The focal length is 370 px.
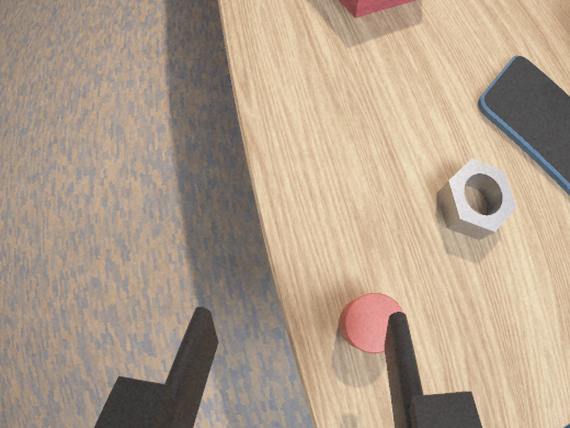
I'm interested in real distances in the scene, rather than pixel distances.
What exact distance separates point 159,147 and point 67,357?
61.7 cm

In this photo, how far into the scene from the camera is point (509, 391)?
168 mm

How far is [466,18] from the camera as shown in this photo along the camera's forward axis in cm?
24.7

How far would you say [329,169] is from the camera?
8.34 inches

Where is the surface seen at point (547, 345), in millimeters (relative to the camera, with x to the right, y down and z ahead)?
(157, 81, 173)

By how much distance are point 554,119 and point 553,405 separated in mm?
197

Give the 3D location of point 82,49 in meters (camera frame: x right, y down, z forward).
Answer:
(-0.738, -0.576, 1.097)

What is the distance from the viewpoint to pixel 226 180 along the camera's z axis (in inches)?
36.24

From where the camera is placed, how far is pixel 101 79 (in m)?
1.047

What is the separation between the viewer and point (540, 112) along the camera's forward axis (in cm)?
21.0

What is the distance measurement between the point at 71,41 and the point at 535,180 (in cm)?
147.1

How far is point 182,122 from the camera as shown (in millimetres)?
978

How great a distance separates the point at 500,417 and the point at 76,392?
3.189ft

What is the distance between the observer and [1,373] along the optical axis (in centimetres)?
79.1
